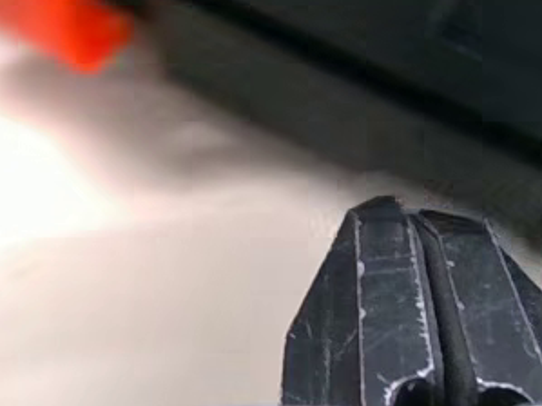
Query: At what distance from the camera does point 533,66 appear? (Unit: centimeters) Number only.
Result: 7.9
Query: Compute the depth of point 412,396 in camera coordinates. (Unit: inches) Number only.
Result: 2.4
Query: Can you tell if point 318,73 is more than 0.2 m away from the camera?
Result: no
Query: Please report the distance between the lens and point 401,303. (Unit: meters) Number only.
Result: 0.067
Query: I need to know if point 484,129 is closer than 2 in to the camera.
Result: no
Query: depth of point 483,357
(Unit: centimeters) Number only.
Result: 6.0
